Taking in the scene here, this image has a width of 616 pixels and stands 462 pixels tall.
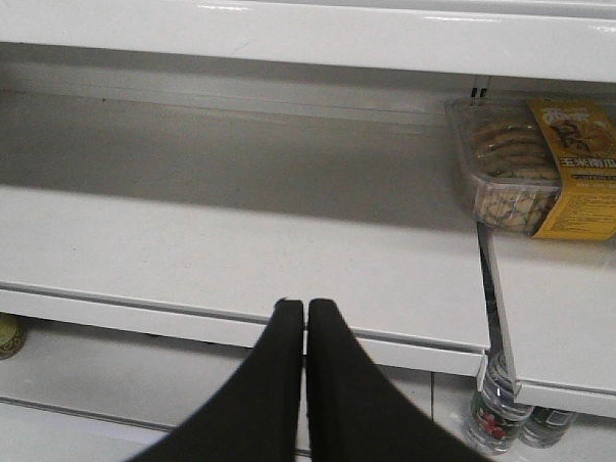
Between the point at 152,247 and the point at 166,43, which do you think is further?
the point at 152,247

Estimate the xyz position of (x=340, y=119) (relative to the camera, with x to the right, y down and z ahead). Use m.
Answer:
(0.046, -0.156, 0.693)

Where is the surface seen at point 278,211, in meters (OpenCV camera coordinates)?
(-0.033, -0.023, 0.569)

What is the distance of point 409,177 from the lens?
604 millimetres

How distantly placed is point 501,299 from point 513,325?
2.9 cm

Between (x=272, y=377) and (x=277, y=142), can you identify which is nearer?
(x=272, y=377)

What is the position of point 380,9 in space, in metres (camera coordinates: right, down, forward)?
(0.035, -0.108, 0.242)

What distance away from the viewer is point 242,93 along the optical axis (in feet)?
2.289

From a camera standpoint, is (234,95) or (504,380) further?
(234,95)

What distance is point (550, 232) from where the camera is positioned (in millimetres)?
506

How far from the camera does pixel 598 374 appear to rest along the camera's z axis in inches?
16.49

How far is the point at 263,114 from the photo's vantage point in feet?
2.315

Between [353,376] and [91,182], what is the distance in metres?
0.600

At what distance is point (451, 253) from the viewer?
51.6cm

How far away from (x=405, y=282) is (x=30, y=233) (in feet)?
1.327

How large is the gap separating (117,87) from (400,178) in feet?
1.434

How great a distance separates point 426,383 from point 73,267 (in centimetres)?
49.2

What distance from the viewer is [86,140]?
0.676 m

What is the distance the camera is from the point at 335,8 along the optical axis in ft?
0.801

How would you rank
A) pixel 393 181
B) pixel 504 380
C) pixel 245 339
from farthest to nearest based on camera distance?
1. pixel 393 181
2. pixel 245 339
3. pixel 504 380

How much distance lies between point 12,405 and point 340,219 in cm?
54.3

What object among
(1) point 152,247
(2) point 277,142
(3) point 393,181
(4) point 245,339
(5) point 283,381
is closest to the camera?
(5) point 283,381

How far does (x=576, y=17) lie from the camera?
0.230 metres
